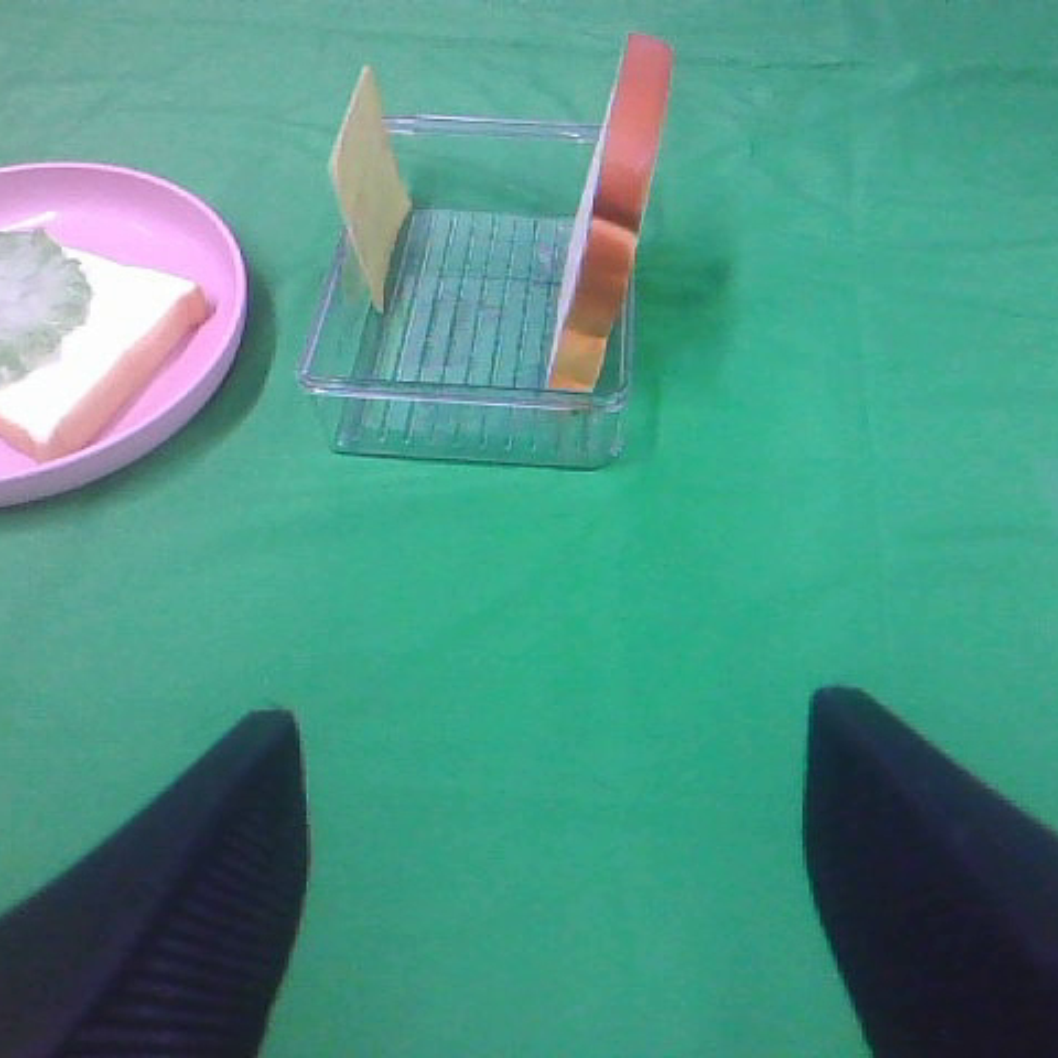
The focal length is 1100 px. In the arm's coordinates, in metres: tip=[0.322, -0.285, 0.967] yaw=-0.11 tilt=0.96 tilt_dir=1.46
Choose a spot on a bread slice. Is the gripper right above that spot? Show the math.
Bread slice: pixel (146, 309)
Where the gripper would land: below the picture
Gap right in the picture ≈ -0.166 m
Gap up in the picture ≈ 0.301 m
Picture right, in the arm's axes = (cos(yaw), sin(yaw)) = (cos(-0.11), sin(-0.11)) = (0.994, -0.110)
Picture up, in the arm's axes = (-sin(yaw), cos(yaw)) = (0.110, 0.994)
Move = gap right × picture right + gap up × picture up = -0.166 × (0.994, -0.110) + 0.301 × (0.110, 0.994) = (-0.132, 0.317) m
Goal = tip + move = (0.322, -0.285) + (-0.132, 0.317) = (0.190, 0.032) m
Distance to move = √((-0.132)² + 0.317²) = 0.343 m
Lined up (within 0.02 m)? 0.343 ≥ 0.02, so no
